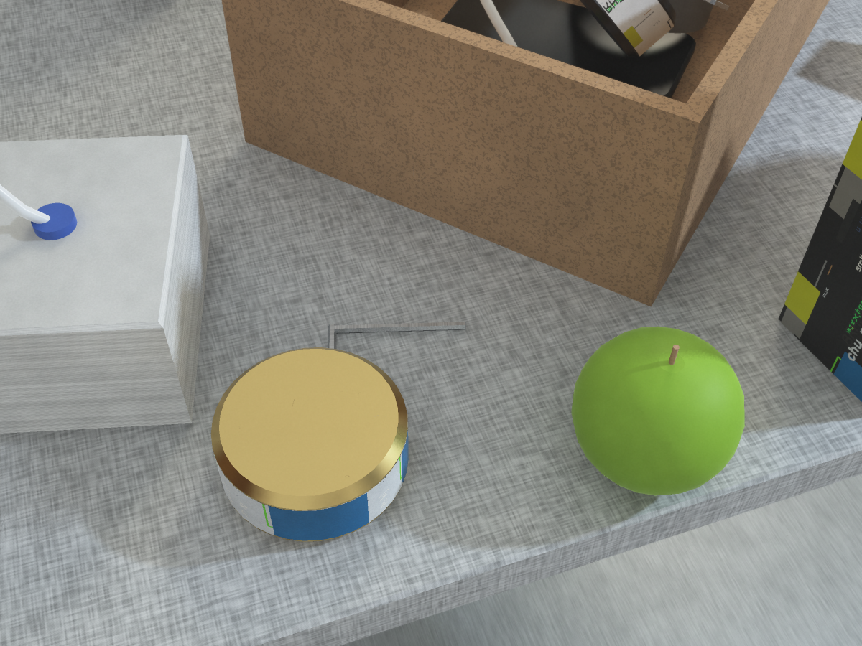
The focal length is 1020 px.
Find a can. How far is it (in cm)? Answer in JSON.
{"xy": [311, 443], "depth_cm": 43.2}
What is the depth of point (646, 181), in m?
0.475
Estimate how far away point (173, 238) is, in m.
0.458
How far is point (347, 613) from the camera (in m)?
0.421
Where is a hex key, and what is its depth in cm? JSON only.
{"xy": [389, 329], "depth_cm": 51.5}
